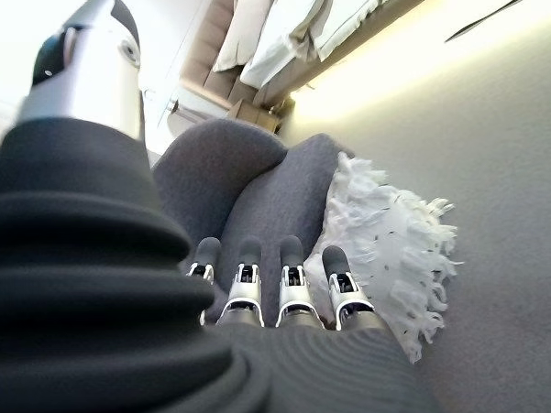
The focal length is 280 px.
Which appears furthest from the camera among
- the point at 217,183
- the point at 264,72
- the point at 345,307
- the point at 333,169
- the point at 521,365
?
the point at 264,72

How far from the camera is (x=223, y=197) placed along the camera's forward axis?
119.5 cm

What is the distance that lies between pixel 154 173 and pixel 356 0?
3.493 ft

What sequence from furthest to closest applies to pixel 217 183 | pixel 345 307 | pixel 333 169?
1. pixel 217 183
2. pixel 333 169
3. pixel 345 307

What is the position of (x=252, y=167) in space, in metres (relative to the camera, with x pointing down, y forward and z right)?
(-0.149, 1.047, -0.087)

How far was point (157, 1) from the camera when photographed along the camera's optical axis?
82.03 inches

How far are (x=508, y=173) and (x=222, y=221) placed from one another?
0.94m

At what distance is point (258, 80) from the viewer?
2.13m

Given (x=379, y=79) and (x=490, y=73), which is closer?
(x=490, y=73)

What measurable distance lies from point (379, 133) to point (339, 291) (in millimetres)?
1162

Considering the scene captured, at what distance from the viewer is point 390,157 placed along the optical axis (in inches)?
41.96

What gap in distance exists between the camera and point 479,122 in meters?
0.83

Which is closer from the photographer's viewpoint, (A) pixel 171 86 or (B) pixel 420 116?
(B) pixel 420 116

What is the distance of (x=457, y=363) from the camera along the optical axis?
67.7cm

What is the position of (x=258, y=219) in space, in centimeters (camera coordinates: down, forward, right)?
(3.9, 90.2, -5.7)

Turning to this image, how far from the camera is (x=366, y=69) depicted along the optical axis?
1.40 meters

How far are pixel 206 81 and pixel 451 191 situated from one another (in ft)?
6.55

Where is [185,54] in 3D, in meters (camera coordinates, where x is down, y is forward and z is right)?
(-1.204, 2.162, -0.711)

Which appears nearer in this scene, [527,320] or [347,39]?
[527,320]

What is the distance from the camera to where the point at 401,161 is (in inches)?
40.02

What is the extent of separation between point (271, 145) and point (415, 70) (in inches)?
26.23

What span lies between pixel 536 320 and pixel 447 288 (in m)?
0.17

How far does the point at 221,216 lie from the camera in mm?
1212
